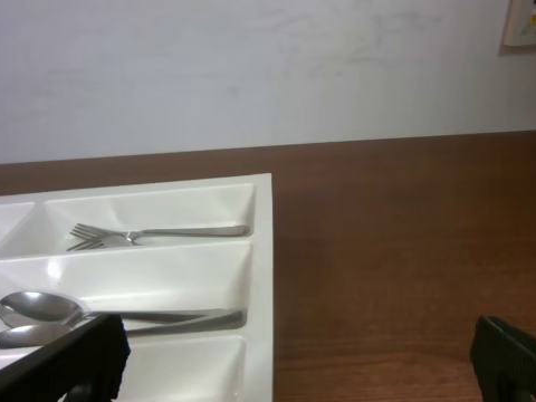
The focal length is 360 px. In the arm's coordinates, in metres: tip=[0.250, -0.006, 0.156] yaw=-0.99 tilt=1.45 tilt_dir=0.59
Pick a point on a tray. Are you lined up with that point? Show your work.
Tray: pixel (6, 239)
Spot straight below the gripper: below the image
Gap right in the image ≈ -0.297 m
Gap up in the image ≈ 0.218 m
Image right, in the arm's axes = (cos(yaw), sin(yaw)) = (cos(-0.99), sin(-0.99)) = (0.549, -0.836)
Image up, in the arm's axes = (-sin(yaw), cos(yaw)) = (0.836, 0.549)
Move = gap right × image right + gap up × image up = -0.297 × (0.549, -0.836) + 0.218 × (0.836, 0.549) = (0.019, 0.368) m
Target = tip + move = (0.250, -0.006) + (0.019, 0.368) = (0.269, 0.362) m
Length of the move = √(0.019² + 0.368²) = 0.368 m
Lined up (within 0.02 m)? 0.368 ≥ 0.02, so no
